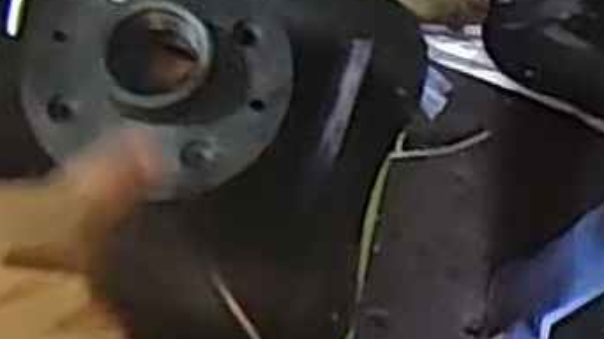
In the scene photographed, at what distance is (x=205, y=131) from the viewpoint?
0.45 meters

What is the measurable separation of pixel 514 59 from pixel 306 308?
0.943 feet

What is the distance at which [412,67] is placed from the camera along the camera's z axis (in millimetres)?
542

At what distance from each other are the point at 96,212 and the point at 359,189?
18.2 centimetres

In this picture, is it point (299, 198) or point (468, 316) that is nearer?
point (299, 198)

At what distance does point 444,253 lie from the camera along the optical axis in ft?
2.57

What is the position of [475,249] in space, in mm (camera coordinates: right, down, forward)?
(108, 50, 787)

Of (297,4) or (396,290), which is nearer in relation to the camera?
(297,4)

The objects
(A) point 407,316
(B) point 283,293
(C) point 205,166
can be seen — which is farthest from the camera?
(A) point 407,316

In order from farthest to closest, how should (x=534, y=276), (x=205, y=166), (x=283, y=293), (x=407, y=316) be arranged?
(x=407, y=316)
(x=534, y=276)
(x=283, y=293)
(x=205, y=166)

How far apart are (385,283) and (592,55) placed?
18.5 centimetres

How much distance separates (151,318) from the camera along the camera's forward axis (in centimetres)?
49.7

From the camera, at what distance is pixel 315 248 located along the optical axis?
1.702 feet

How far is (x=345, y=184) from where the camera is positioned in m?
0.53

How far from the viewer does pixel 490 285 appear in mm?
759

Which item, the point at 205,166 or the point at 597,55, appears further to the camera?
the point at 597,55

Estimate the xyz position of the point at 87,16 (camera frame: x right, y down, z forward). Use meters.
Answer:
(-0.078, -0.056, 0.453)

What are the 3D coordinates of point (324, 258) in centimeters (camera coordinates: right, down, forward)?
(0.9, 3.7, 51.9)

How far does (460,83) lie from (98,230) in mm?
486

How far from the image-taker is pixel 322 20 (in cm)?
52.8

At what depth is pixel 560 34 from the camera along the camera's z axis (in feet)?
2.45

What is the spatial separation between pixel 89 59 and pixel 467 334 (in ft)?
1.28
